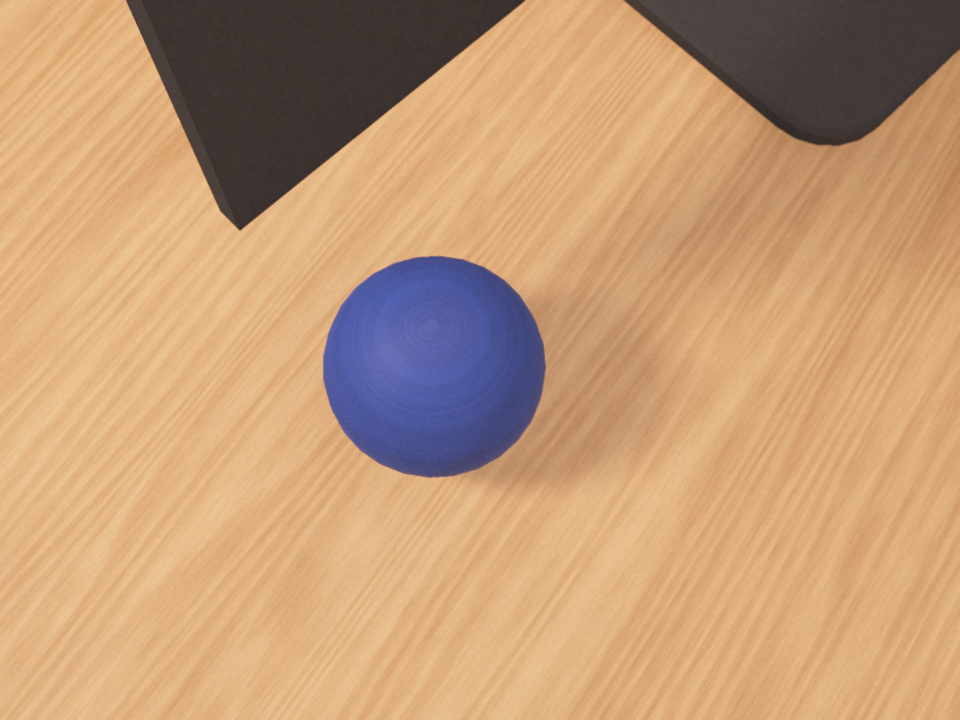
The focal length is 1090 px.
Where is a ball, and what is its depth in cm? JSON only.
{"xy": [434, 366], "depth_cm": 29.5}
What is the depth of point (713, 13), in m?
0.40
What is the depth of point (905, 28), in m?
0.40
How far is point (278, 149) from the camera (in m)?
0.26
